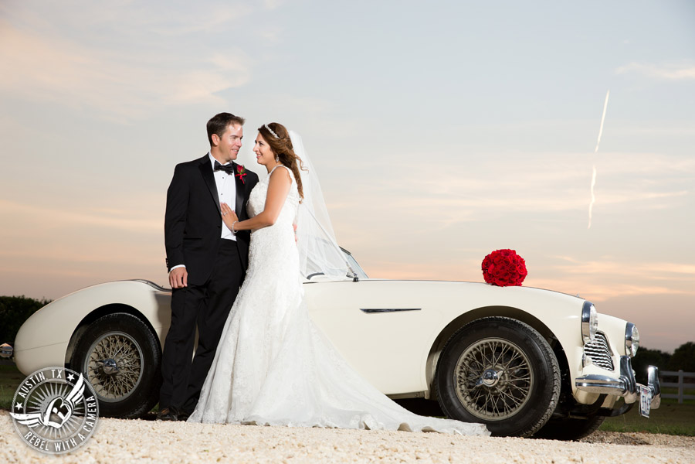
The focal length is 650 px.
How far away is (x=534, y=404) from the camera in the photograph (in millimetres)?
5164

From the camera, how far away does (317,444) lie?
391 cm

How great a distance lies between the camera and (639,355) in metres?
22.0

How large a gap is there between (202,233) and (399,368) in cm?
214

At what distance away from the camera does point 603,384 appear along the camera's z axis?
5207 millimetres

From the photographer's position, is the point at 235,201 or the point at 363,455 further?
the point at 235,201

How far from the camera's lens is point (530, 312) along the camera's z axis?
5438 mm

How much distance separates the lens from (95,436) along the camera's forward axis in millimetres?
4125

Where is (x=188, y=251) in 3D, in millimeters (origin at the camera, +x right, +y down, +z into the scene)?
(-1450, 179, 5871)

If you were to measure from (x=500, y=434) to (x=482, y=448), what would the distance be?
1.13 metres

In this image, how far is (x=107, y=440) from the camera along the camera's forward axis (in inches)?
159

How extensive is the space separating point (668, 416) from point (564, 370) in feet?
30.8

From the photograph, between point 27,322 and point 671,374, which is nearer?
point 27,322

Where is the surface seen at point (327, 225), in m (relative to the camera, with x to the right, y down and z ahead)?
(-0.20, -0.06, 6.22)

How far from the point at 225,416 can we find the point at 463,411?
6.55 feet

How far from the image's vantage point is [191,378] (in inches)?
229

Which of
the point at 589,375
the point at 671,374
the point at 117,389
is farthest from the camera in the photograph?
the point at 671,374

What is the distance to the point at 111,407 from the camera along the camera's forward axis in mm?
6219

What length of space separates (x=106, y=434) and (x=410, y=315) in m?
2.57

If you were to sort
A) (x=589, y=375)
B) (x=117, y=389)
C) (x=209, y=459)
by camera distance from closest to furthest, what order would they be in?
(x=209, y=459)
(x=589, y=375)
(x=117, y=389)

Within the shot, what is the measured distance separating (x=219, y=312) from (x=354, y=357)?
51.4 inches

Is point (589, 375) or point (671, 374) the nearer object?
point (589, 375)

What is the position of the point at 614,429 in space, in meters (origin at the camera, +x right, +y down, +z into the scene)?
(3.32, 2.46, 8.05)
